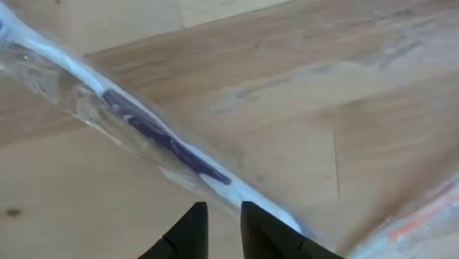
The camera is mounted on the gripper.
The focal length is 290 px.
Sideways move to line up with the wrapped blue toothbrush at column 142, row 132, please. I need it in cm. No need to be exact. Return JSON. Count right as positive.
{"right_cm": -3}
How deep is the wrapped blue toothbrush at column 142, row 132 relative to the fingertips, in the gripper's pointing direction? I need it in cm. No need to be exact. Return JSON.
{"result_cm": 2}
